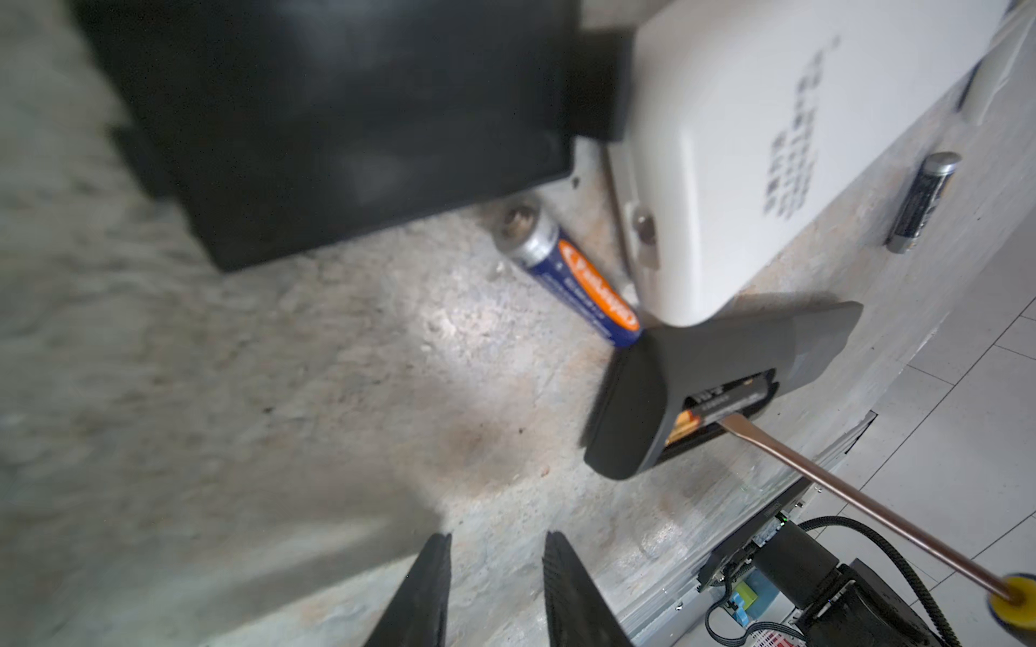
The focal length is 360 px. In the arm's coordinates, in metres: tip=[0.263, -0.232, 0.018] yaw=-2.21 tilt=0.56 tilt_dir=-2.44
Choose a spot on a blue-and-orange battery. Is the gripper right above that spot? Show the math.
Blue-and-orange battery: at (565, 280)
Spot straight below the gripper: (475, 515)
Error right in the image: about 0.015 m
Error up in the image: about 0.067 m
Image right, in the arm's axes = (cos(yaw), sin(yaw)) = (cos(-2.21), sin(-2.21)) = (-0.597, -0.803)
Image up, in the arm's axes = (-sin(yaw), cos(yaw)) = (0.803, -0.597)
Move = error right * image right + error up * image up = 0.015 * (-0.597, -0.803) + 0.067 * (0.803, -0.597) = (0.045, -0.052) m
Goal = tip + move = (0.263, -0.232) + (0.045, -0.052) = (0.308, -0.284) m
Distance to move = sqrt(0.045^2 + (-0.052)^2) = 0.069 m
Lined up (within 0.02 m)? 0.069 >= 0.02, so no
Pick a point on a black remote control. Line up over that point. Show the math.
Black remote control: at (718, 358)
Spot straight below the gripper: (475, 515)
Error right in the image: about 0.068 m
Error up in the image: about 0.036 m
Image right, in the arm's axes = (cos(yaw), sin(yaw)) = (cos(-2.21), sin(-2.21)) = (-0.597, -0.803)
Image up, in the arm's axes = (-sin(yaw), cos(yaw)) = (0.803, -0.597)
Move = error right * image right + error up * image up = 0.068 * (-0.597, -0.803) + 0.036 * (0.803, -0.597) = (-0.012, -0.076) m
Goal = tip + move = (0.263, -0.232) + (-0.012, -0.076) = (0.251, -0.308) m
Distance to move = sqrt((-0.012)^2 + (-0.076)^2) = 0.077 m
Lined up to begin with (within 0.02 m)? 0.077 >= 0.02, so no
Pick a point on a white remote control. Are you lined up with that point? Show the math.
White remote control: at (785, 140)
Spot straight below the gripper: (475, 515)
Error right in the image: about 0.051 m
Error up in the image: about 0.088 m
Image right, in the arm's axes = (cos(yaw), sin(yaw)) = (cos(-2.21), sin(-2.21)) = (-0.597, -0.803)
Image up, in the arm's axes = (-sin(yaw), cos(yaw)) = (0.803, -0.597)
Move = error right * image right + error up * image up = 0.051 * (-0.597, -0.803) + 0.088 * (0.803, -0.597) = (0.040, -0.093) m
Goal = tip + move = (0.263, -0.232) + (0.040, -0.093) = (0.303, -0.325) m
Distance to move = sqrt(0.040^2 + (-0.093)^2) = 0.101 m
Lined up (within 0.02 m)? 0.101 >= 0.02, so no
